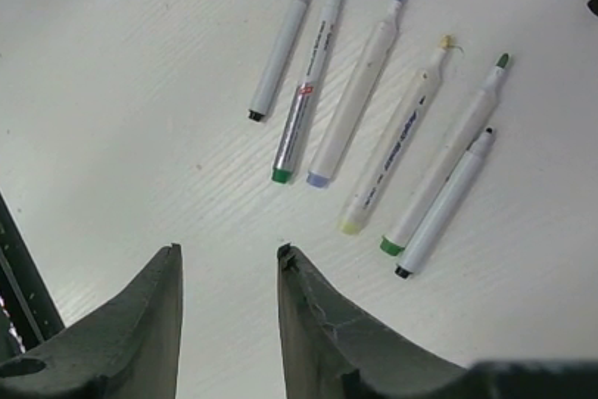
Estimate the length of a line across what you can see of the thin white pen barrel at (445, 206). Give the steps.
Physical span ≈ 7.9 cm
Opposite edges: (407, 270), (490, 133)
Span in the image = √((490 - 407)² + (270 - 133)²) = 160 px
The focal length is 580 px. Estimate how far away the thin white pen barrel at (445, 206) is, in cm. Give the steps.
Distance = focal length · physical span / span in the image = 580 · 7.9 / 160 = 28.6 cm
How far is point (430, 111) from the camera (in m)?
0.293
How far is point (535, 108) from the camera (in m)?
0.271
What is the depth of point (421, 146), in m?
0.295
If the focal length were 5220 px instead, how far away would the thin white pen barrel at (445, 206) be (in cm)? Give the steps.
Distance = focal length · physical span / span in the image = 5220 · 7.9 / 160 = 257.7 cm
